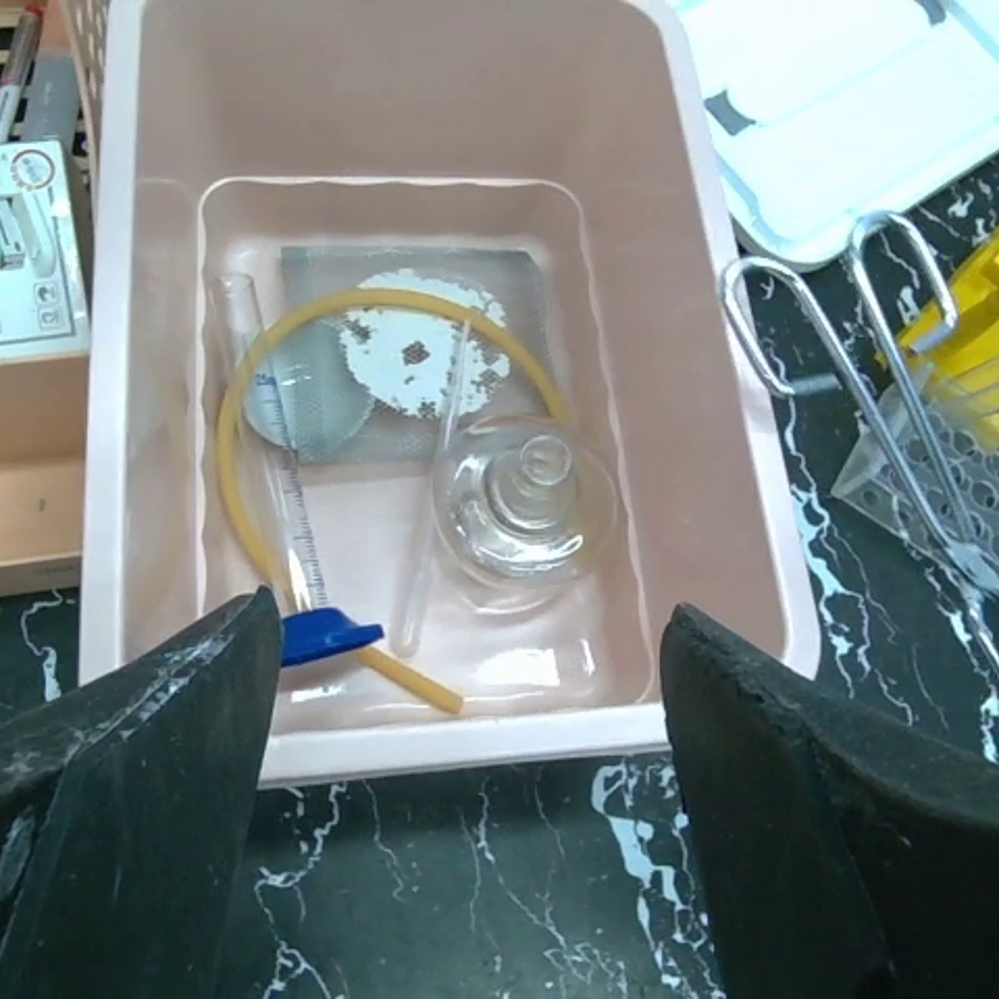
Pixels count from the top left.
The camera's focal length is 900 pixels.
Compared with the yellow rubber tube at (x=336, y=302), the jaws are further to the right in the image.
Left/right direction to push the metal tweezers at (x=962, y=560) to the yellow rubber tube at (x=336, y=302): left.
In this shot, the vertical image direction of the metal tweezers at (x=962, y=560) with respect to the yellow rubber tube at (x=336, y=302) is down.
